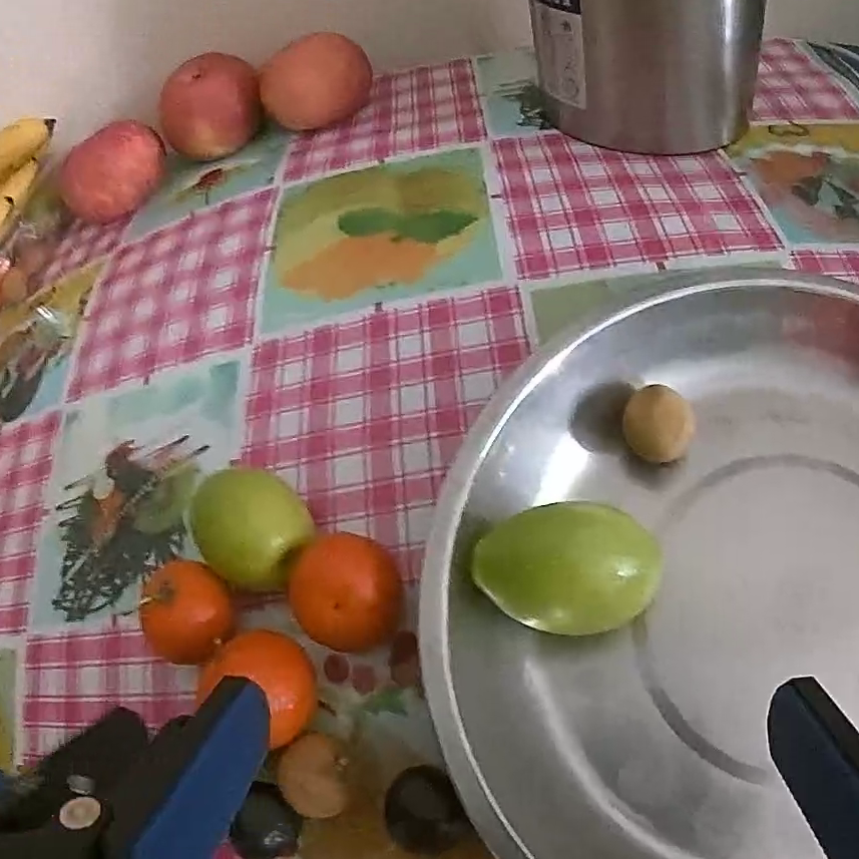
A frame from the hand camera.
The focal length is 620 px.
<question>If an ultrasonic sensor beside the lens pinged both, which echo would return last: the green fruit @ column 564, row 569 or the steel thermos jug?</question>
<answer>the steel thermos jug</answer>
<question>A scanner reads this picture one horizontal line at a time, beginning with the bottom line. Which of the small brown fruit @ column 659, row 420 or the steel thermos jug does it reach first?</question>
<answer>the small brown fruit</answer>
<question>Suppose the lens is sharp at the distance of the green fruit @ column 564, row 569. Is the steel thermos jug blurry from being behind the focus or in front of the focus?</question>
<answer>behind the focus</answer>
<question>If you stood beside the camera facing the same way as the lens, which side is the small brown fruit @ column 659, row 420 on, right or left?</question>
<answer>right</answer>
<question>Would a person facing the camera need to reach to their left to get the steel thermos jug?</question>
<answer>yes</answer>
